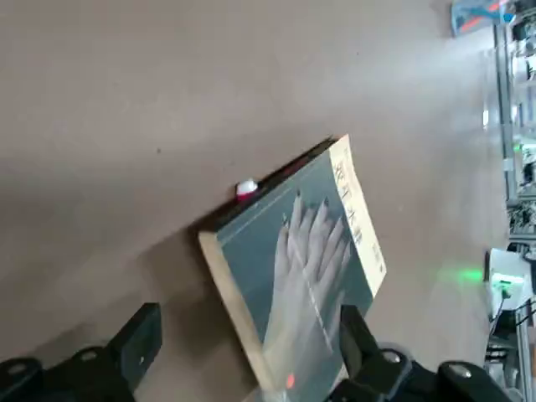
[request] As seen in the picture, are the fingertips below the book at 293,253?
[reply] yep
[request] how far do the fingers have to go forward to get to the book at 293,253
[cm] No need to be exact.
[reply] 7 cm
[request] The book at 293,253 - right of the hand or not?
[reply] yep
